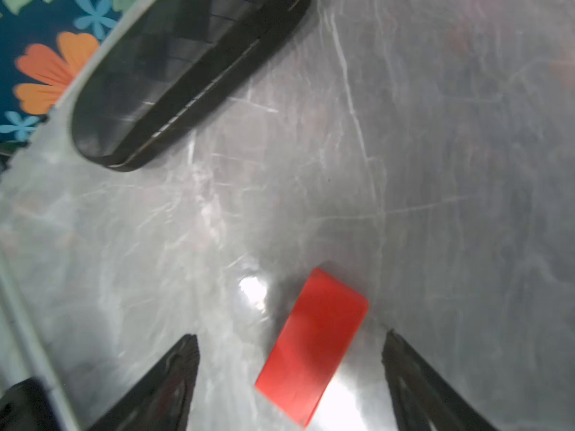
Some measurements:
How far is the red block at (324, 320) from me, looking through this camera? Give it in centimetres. It's 10.9 centimetres away.
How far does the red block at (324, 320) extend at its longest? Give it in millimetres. About 59 millimetres, I think.
